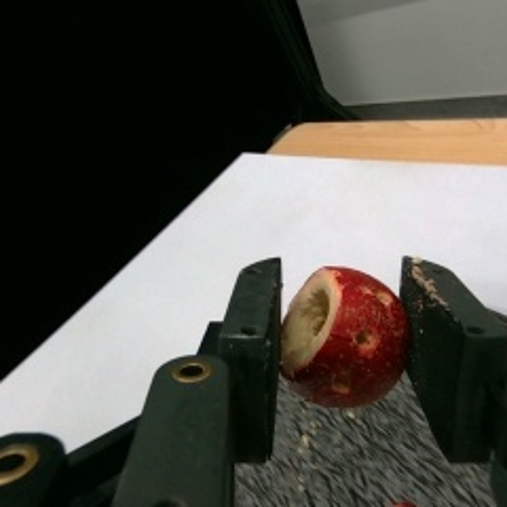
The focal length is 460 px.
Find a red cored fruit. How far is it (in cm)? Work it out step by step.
Position in the image: (345, 336)
Edge pixels: (344, 269), (344, 406)
Size in the image = 406 - 269 = 137 px
Real size ≈ 2.7 cm
Distance from the camera = focal length · real size / size in the image = 460 · 2.7 / 137 = 9.1 cm
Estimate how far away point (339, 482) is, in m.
0.23
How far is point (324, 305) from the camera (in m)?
0.09
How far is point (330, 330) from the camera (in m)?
0.09
